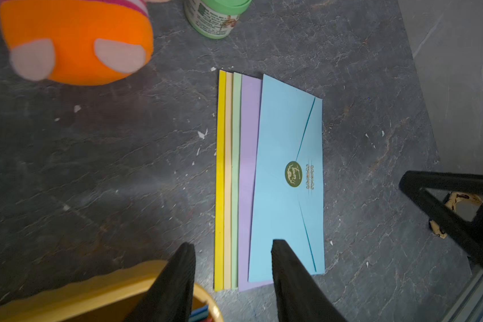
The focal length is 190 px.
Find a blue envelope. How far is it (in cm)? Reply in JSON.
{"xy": [288, 201], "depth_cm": 23.9}
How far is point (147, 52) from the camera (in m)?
0.153
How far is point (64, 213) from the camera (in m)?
0.154
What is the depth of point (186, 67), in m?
0.212
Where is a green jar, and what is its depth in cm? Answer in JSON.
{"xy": [215, 2], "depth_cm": 18.2}
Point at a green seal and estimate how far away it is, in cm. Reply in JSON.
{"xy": [293, 171], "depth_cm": 24.9}
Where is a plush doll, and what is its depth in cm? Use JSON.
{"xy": [77, 29], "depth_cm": 12.1}
